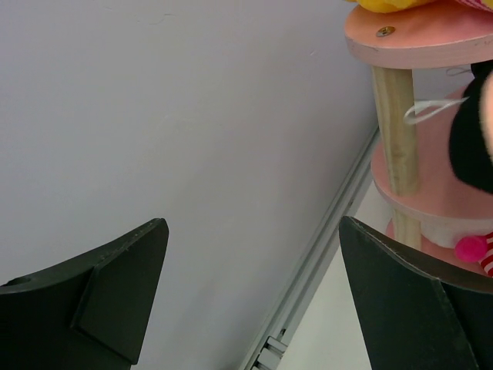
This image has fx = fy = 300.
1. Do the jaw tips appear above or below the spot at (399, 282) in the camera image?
above
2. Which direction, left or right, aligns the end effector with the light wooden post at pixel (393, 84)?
right
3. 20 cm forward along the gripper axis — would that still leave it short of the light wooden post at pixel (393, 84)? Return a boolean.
false
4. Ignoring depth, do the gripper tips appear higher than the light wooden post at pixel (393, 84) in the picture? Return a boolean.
false
